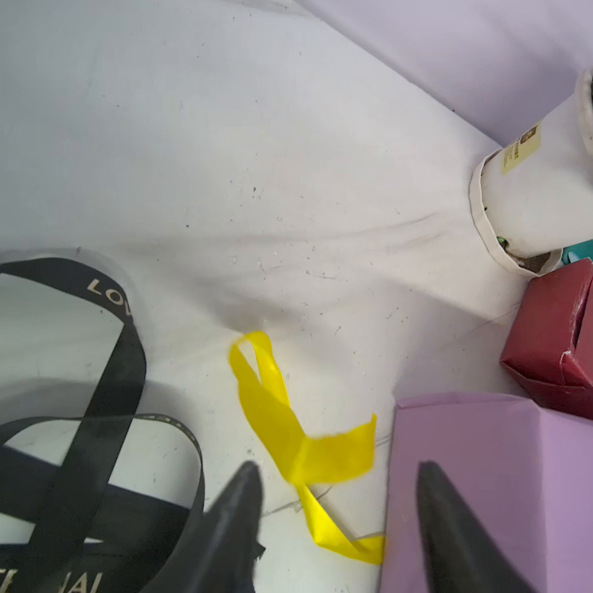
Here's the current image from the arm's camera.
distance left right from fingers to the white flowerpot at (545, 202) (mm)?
For the white flowerpot at (545, 202): 211 millimetres to the right.
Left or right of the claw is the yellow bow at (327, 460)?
For the yellow bow at (327, 460), it's left.
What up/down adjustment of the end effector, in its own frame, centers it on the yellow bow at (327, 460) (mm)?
The up/down offset of the yellow bow at (327, 460) from the tool axis, in the gripper frame, is 137 millimetres down.
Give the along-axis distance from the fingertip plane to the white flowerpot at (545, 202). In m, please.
0.29 metres in the pointing direction.
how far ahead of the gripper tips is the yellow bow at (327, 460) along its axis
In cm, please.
11 centimetres or so.
